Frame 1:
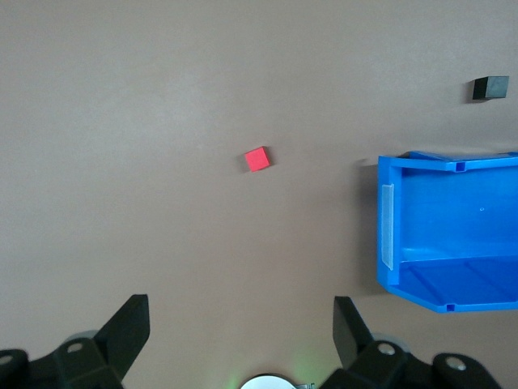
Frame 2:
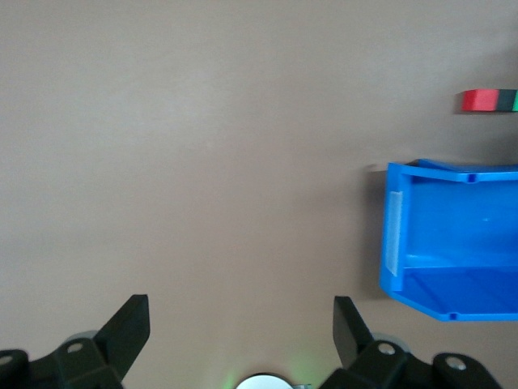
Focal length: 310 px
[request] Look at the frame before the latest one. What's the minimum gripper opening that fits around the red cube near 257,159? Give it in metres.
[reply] 0.038 meters
